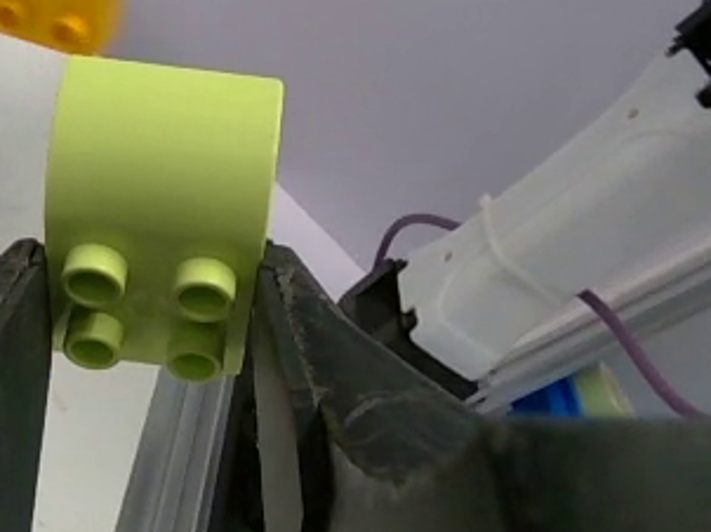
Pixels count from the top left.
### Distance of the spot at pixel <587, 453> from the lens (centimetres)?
3.6

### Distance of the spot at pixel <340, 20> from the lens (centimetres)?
73.4

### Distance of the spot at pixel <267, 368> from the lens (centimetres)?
11.5

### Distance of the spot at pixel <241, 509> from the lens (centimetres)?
54.6

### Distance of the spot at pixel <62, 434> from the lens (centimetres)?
46.2

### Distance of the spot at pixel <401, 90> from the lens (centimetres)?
77.0

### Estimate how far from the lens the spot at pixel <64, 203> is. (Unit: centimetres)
12.5

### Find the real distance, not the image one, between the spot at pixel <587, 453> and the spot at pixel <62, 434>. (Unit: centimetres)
46.1

